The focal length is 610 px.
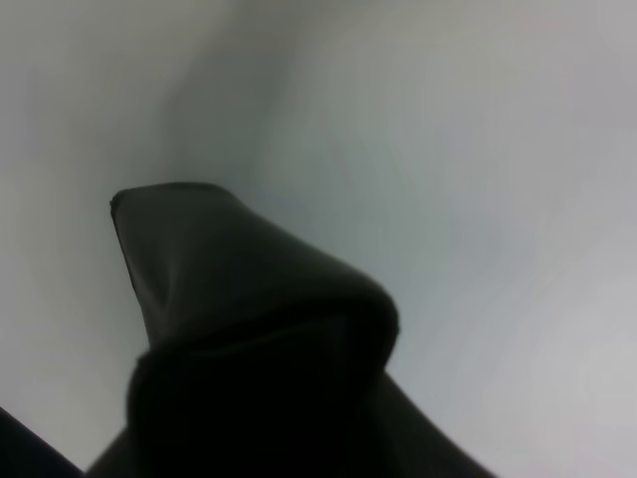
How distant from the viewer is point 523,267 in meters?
0.25

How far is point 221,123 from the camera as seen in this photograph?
0.27 metres

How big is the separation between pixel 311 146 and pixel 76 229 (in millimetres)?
129

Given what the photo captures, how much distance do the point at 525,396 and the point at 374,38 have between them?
0.16 m

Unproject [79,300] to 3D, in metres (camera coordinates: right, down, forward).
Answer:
(-0.126, 0.025, 0.316)

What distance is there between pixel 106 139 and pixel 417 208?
0.482 ft

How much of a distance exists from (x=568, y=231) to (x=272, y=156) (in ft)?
0.41

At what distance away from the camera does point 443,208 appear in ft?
0.83

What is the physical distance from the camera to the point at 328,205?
0.27 metres

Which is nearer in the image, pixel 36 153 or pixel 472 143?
pixel 472 143

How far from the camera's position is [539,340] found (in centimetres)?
25.6

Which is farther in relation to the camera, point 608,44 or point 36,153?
point 36,153

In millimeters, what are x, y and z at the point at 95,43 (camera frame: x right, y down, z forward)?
(-102, -92, 273)

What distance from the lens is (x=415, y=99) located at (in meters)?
0.24

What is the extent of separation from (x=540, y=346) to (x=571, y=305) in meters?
0.02

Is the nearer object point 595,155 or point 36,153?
point 595,155

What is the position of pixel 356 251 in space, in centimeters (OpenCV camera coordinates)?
(1.4, 0.0, 26.7)

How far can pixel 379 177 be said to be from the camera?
0.838 ft

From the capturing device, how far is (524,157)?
0.780ft

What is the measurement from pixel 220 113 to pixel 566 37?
0.14 metres

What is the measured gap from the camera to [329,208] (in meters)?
0.27
